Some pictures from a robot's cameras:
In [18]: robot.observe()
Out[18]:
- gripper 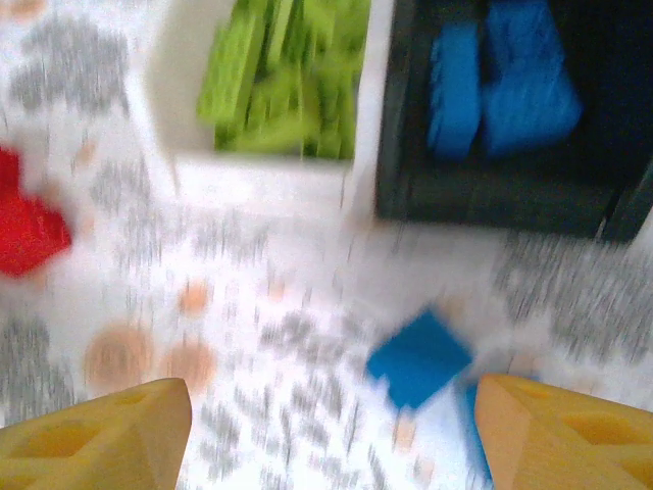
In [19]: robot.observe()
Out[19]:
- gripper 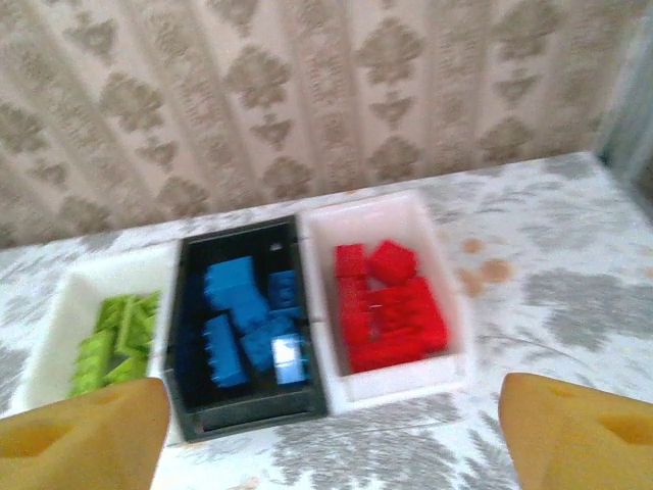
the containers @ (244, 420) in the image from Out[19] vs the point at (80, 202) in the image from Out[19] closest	The containers @ (244, 420) in the image from Out[19].
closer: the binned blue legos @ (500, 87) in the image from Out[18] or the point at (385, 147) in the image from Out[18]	The point at (385, 147) in the image from Out[18].
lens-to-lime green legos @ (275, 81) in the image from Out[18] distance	22.4cm.
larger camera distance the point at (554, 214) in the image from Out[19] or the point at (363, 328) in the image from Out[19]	The point at (554, 214) in the image from Out[19].
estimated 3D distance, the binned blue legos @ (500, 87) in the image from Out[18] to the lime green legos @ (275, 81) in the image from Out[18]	12.6cm.
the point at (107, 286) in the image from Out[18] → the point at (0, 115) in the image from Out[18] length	17.0cm.
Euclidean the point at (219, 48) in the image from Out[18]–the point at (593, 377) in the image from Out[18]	27.1cm.
